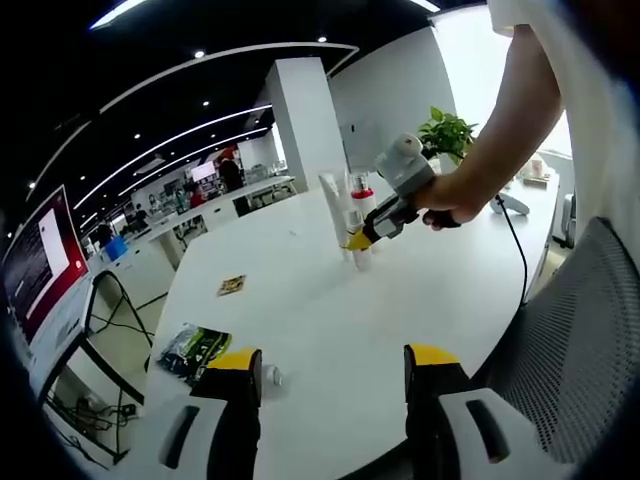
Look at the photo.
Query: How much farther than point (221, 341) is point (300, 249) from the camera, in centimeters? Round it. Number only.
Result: 24
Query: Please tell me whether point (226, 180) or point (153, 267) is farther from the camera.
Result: point (226, 180)
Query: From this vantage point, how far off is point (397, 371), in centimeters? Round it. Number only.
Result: 20
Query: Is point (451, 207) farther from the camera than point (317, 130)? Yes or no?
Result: No.
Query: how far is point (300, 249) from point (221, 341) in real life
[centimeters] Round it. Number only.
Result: 30
